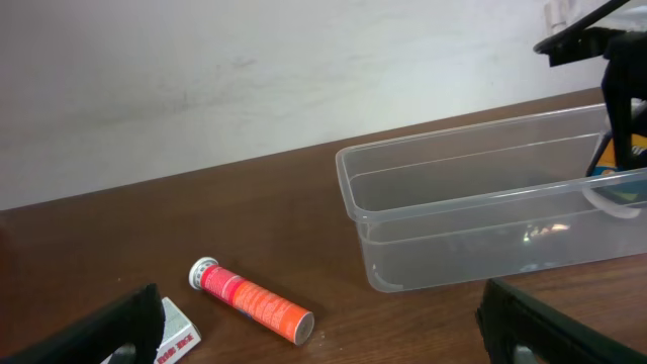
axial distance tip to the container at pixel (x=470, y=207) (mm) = 143
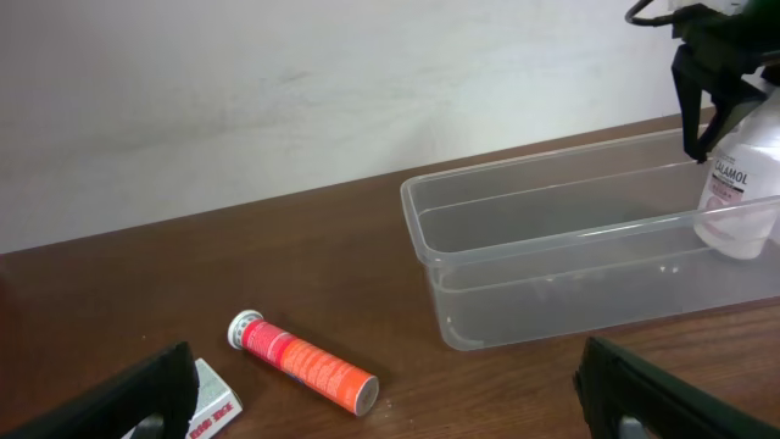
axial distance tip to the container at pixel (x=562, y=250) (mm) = 149
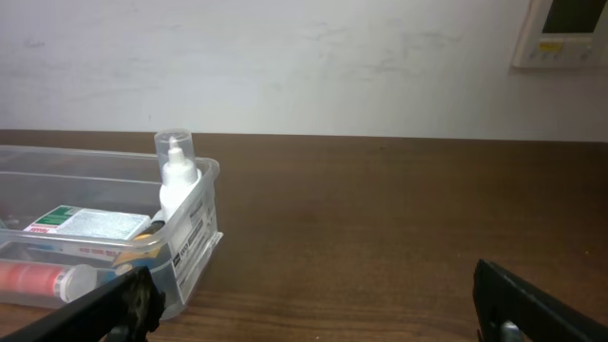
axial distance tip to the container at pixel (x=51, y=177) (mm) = 253
